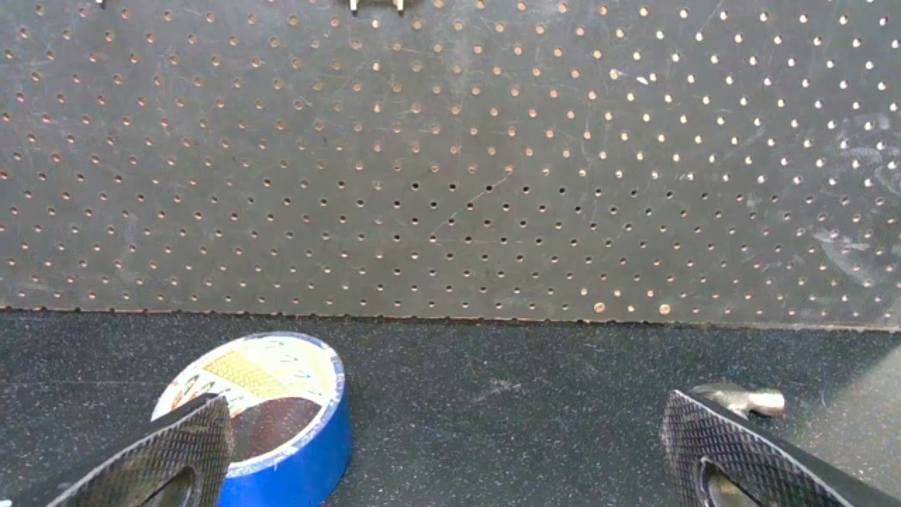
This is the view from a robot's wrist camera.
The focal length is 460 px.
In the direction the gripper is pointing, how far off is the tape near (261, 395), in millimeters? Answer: 131 mm
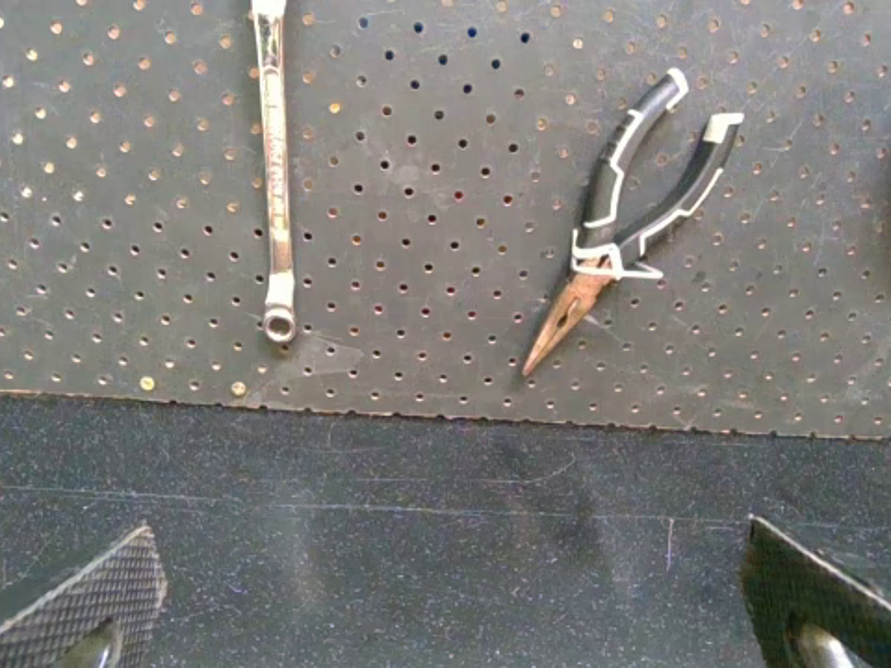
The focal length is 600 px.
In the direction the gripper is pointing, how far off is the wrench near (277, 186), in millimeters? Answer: 228 mm
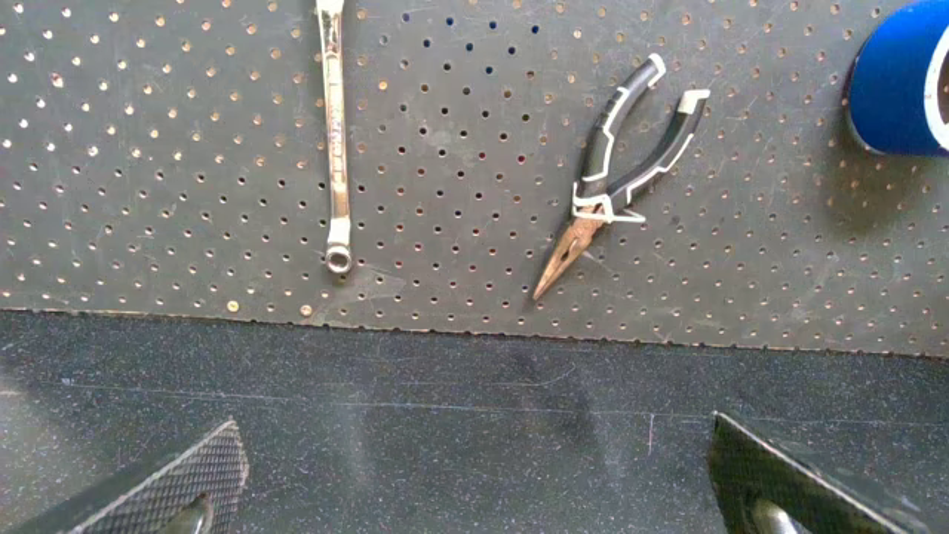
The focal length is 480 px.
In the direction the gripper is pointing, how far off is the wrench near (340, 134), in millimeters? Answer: 229 mm
